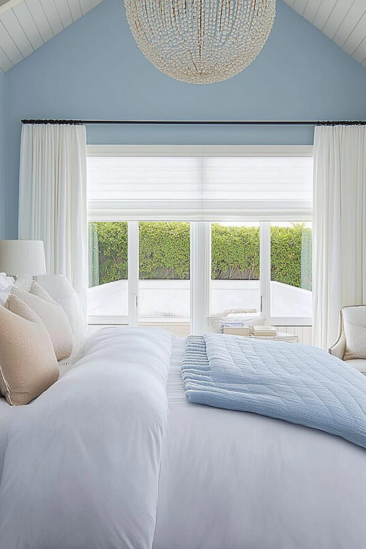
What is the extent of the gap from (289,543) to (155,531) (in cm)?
37

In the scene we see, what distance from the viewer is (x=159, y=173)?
193 inches

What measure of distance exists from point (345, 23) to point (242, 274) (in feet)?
6.93

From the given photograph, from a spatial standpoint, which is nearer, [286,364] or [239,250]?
[286,364]

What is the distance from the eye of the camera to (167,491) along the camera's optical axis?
5.41 feet

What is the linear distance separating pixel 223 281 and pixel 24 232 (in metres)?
1.70

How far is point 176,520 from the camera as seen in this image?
163cm

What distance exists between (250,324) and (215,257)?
2.36 ft

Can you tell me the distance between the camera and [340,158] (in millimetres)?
4776

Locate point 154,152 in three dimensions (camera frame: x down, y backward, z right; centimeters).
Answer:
(-101, -484, -24)

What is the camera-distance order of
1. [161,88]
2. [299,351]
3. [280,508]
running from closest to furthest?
[280,508]
[299,351]
[161,88]

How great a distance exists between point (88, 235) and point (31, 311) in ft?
8.77

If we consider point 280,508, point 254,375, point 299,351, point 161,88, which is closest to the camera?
point 280,508

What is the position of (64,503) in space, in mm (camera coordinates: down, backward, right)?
(626, -1602, -325)

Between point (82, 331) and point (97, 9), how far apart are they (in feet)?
9.54

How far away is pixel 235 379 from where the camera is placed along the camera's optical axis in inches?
82.1

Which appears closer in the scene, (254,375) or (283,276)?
(254,375)

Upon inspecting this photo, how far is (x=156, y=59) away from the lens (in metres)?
2.48

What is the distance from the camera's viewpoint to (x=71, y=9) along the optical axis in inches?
181

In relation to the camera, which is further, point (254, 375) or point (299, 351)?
point (299, 351)

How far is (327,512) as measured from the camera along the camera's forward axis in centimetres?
162

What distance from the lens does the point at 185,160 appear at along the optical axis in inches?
193

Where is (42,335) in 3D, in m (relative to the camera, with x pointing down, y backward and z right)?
(0.23, -2.20, -0.53)
